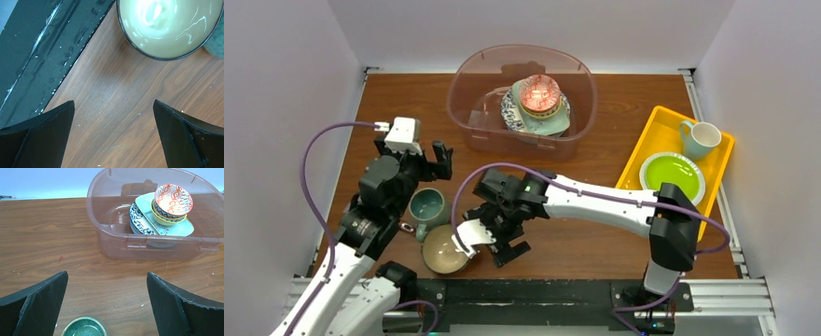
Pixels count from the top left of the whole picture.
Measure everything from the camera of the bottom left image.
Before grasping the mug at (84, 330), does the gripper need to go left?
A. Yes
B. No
A.
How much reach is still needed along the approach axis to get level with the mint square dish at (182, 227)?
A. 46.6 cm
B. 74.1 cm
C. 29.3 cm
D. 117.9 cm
C.
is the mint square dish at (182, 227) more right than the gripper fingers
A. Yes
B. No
A.
